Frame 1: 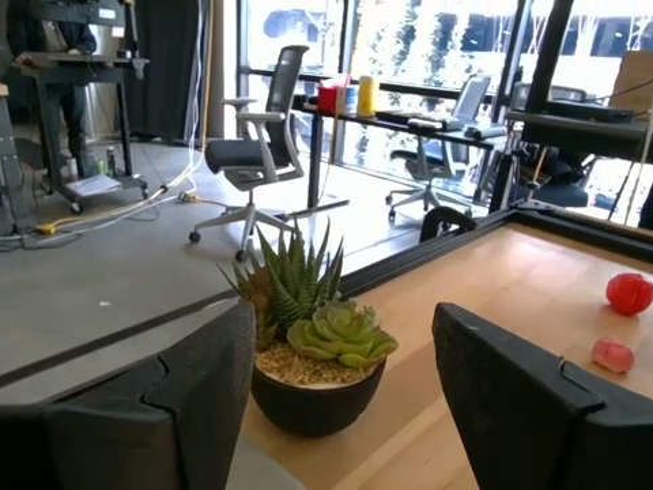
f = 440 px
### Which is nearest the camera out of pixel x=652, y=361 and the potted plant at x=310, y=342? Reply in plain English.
Between the potted plant at x=310, y=342 and pixel x=652, y=361, the nearer to the camera turns out to be the potted plant at x=310, y=342.

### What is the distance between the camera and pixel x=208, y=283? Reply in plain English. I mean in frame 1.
Relative to the camera, pixel x=208, y=283 sits at a depth of 223 centimeters.

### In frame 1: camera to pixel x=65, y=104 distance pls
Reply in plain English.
Pixel x=65, y=104 is at a depth of 321 centimeters.

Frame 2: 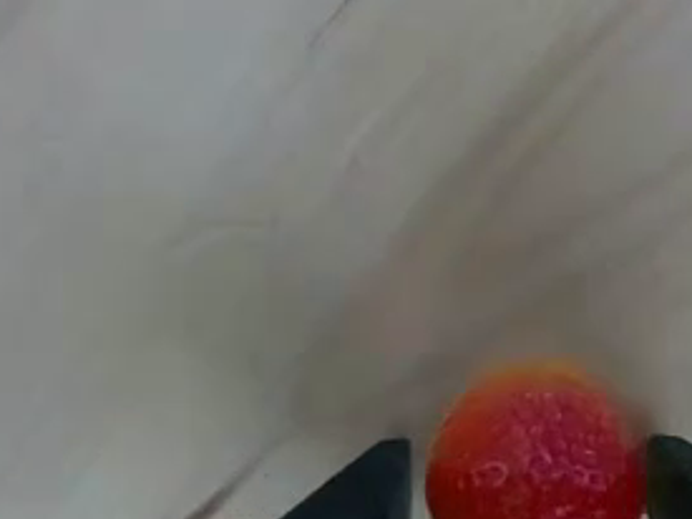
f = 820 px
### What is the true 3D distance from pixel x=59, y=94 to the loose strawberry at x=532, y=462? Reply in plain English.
Measured in 3D, the distance from pixel x=59, y=94 to the loose strawberry at x=532, y=462 is 7 centimeters.

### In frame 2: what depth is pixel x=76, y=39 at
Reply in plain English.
In camera coordinates, pixel x=76, y=39 has a depth of 10 centimeters.

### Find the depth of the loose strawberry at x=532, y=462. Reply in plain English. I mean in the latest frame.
From the lens, the loose strawberry at x=532, y=462 is about 9 centimeters away.

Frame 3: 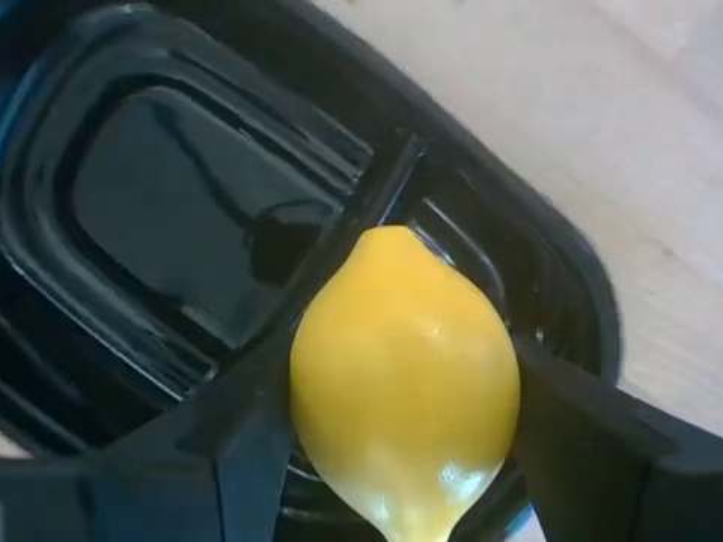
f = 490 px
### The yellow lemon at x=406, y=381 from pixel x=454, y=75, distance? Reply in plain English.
In the real scene, the yellow lemon at x=406, y=381 and pixel x=454, y=75 are separated by 12 centimeters, point to point.

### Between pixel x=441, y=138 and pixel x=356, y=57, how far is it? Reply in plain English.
Measured in 3D, the distance from pixel x=356, y=57 to pixel x=441, y=138 is 3 centimeters.

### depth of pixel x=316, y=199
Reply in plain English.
The estimated depth of pixel x=316, y=199 from the camera is 18 centimeters.

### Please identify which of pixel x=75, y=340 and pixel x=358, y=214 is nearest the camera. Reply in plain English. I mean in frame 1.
In the depth comparison of pixel x=75, y=340 and pixel x=358, y=214, the closer one is pixel x=75, y=340.

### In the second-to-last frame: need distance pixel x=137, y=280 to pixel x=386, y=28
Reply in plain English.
Measured in 3D, the distance from pixel x=137, y=280 to pixel x=386, y=28 is 4 centimeters.

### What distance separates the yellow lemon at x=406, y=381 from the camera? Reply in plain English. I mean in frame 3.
The photo places the yellow lemon at x=406, y=381 at a depth of 8 centimeters.

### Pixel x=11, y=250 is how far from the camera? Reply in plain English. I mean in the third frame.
The camera sees pixel x=11, y=250 at a depth of 18 centimeters.

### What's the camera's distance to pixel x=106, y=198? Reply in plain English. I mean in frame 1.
The z-distance from the camera to pixel x=106, y=198 is 331 centimeters.

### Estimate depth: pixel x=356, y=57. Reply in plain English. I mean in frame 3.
In camera coordinates, pixel x=356, y=57 has a depth of 13 centimeters.

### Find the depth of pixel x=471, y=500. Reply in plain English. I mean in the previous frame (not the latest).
Along the camera's viewing axis, pixel x=471, y=500 is 9 centimeters out.

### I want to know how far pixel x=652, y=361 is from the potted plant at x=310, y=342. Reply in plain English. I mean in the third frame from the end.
In the real scene, pixel x=652, y=361 and the potted plant at x=310, y=342 are separated by 36 centimeters, point to point.

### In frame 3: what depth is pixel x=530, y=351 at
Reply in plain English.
The range from the camera to pixel x=530, y=351 is 9 centimeters.

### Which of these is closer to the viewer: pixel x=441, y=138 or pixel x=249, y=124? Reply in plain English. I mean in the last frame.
From the camera's viewpoint, the closer of pixel x=441, y=138 and pixel x=249, y=124 is pixel x=441, y=138.

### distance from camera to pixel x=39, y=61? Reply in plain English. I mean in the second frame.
Pixel x=39, y=61 sits 10 centimeters from the camera.

